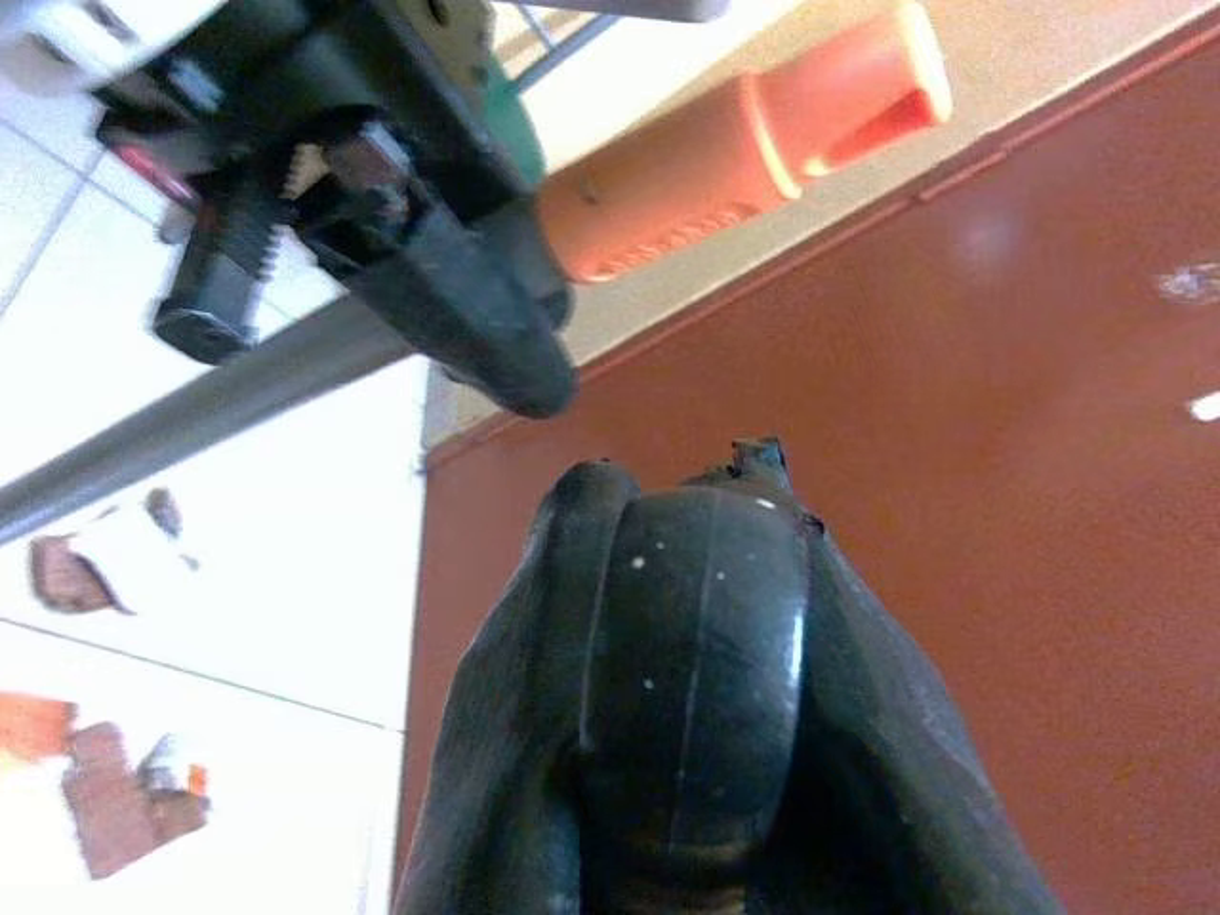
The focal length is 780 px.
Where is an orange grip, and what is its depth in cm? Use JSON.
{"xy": [620, 214], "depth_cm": 13.7}
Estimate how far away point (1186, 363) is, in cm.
64.4
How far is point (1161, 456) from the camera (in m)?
0.621
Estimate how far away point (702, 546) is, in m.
0.063
